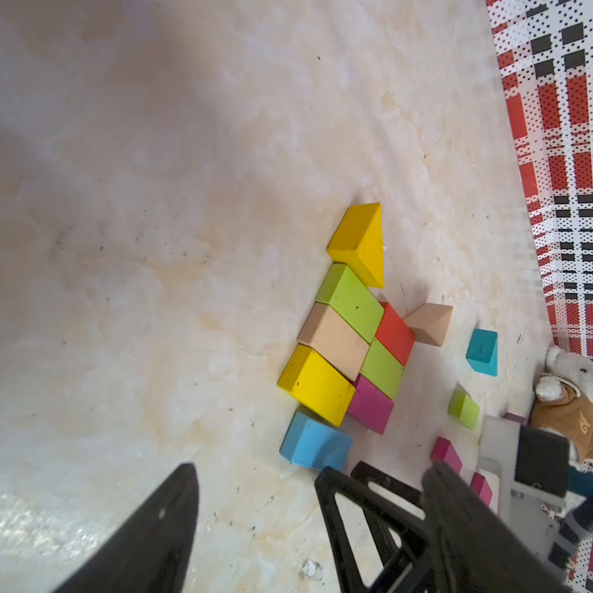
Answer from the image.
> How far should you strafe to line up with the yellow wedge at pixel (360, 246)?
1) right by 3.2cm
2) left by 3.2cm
1)
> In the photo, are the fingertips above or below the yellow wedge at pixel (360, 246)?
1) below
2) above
1)
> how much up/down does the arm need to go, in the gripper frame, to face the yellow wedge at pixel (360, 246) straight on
up by 1.4cm
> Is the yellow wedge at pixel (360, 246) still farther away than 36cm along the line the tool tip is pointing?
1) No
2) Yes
1)
